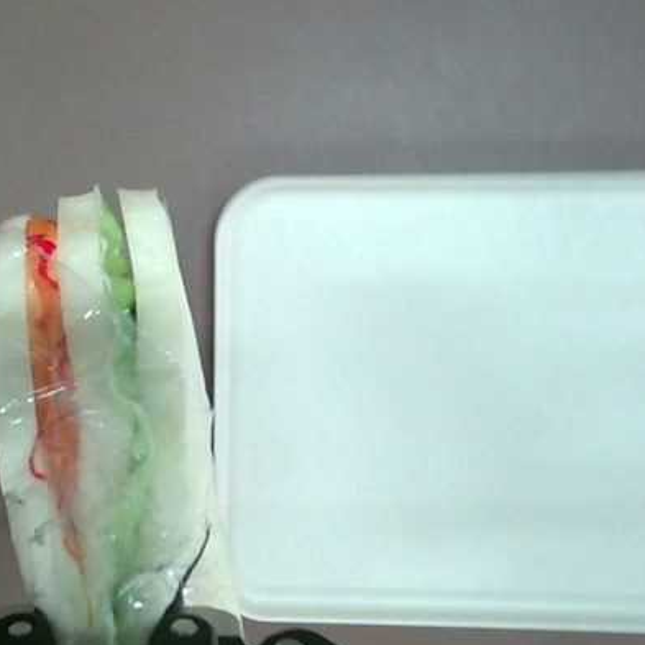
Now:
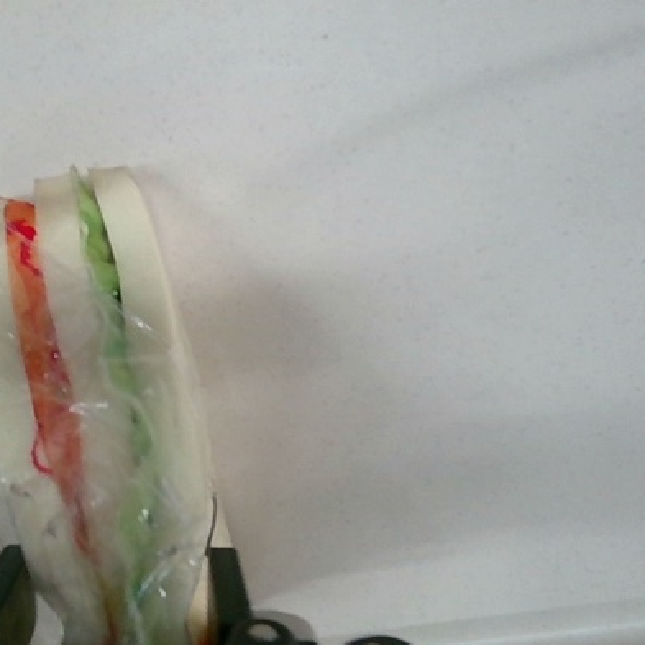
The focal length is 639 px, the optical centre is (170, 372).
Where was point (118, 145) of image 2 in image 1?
[388, 306]
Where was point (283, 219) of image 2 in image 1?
[454, 361]
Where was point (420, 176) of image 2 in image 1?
[523, 359]
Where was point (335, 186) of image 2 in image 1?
[483, 353]
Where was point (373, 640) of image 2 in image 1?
on the gripper
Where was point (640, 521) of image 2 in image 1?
[580, 550]
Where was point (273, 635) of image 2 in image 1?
on the gripper
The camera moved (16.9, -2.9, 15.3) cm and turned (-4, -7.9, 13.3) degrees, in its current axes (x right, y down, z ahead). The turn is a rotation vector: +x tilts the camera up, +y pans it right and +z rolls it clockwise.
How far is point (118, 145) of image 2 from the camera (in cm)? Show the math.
In image 1: (388, 306)
Lens distortion: small
With the camera's turn undone = (388, 306) rotated by (4, 7.9, -13.3) degrees = (466, 193)
Parallax in x = 466 − 118 = 348 px
Pixels from centre = 466 − 170 = 296 px
Depth = (focal length × move right − pixels from centre × move ahead) / parallax = (639 × 16.9 − 296 × 15.3) / 348 = (10799.1 − 4528.8) / 348 = 6270.3 / 348 = 18.0 cm
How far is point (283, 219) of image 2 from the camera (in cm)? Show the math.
In image 1: (454, 361)
Lens distortion: small
With the camera's turn undone = (454, 361) rotated by (4, 7.9, -13.3) degrees = (552, 233)
Parallax in x = 552 − 283 = 269 px
Pixels from centre = 552 − 170 = 382 px
Depth = (focal length × move right − pixels from centre × move ahead) / parallax = (639 × 16.9 − 382 × 15.3) / 269 = (10799.1 − 5844.6) / 269 = 4954.5 / 269 = 18.4 cm
